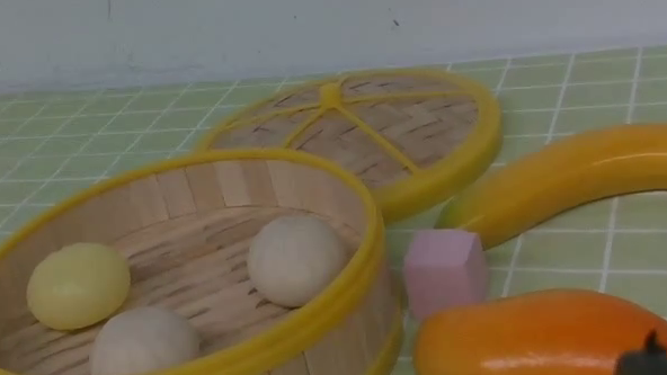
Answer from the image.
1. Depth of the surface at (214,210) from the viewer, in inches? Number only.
24.1
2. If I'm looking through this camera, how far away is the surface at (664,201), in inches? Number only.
23.3
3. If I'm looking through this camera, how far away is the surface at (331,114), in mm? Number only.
731
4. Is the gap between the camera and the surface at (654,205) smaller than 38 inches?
yes
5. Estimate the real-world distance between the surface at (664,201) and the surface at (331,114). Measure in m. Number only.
0.241
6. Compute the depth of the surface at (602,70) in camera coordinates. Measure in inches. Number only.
30.1
